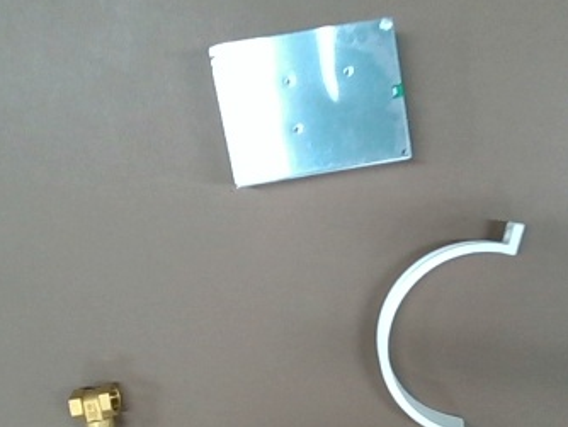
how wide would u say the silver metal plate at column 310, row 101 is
roughly 13 centimetres
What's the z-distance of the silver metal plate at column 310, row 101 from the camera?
roughly 47 centimetres
